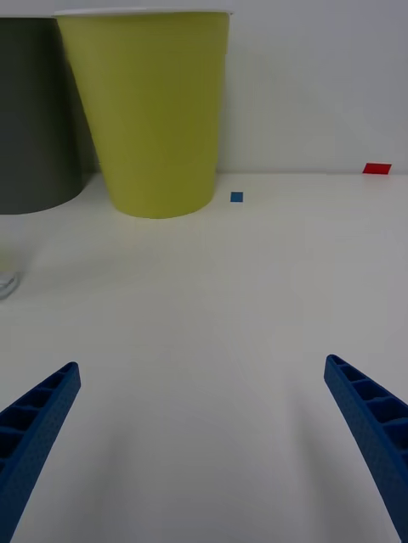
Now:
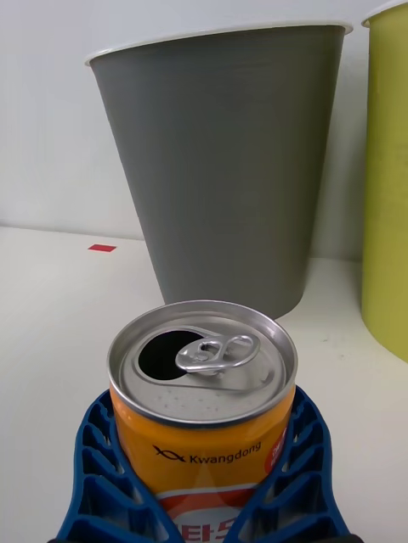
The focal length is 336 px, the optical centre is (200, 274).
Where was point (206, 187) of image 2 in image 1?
out of view
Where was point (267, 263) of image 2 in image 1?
[39, 166]
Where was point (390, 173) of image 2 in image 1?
[84, 105]
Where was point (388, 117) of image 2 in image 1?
[74, 74]
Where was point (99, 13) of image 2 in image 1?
out of view
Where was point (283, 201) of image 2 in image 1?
[36, 124]
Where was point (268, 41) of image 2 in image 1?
out of view
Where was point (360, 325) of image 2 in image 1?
[108, 203]
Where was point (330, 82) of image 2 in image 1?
[49, 51]
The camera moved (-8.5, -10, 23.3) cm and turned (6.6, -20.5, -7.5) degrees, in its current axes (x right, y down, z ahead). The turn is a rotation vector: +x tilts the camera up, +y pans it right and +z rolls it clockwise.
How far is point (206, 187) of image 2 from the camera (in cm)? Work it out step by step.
Match in image 1: out of view, so can't triangulate
Depth by eye ~ 23.9 cm
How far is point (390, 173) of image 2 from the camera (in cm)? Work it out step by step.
Match in image 1: (84, 105)
Lens distortion: small
Corrected for the turn = (84, 105) rotated by (-6.6, 20.5, 7.5) degrees = (229, 152)
Parallax in x = 229 - 390 = -161 px
Pixels from centre = 229 - 200 = 29 px
Depth = (focal length * move right - pixels from centre * move ahead) / parallax = (336 * (-8.5) - 29 * 23.3) / (-161) = (-2856 - 675.7) / (-161) = -3531.7 / (-161) = 21.9 cm
